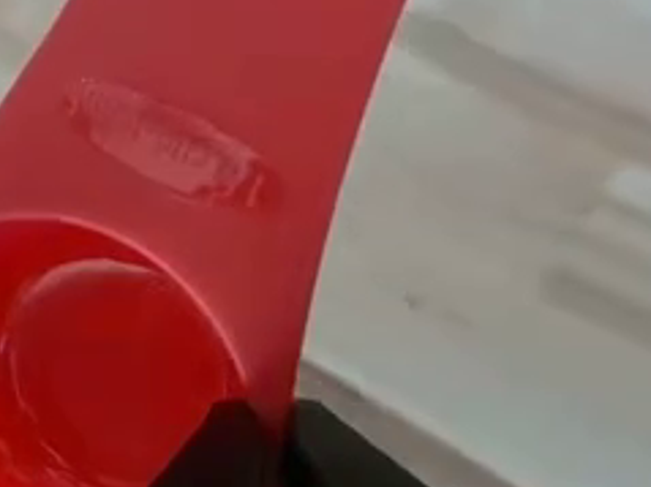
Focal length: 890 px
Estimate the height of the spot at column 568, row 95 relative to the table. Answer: 0mm
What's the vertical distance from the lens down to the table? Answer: 240mm
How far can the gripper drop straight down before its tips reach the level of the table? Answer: 141mm
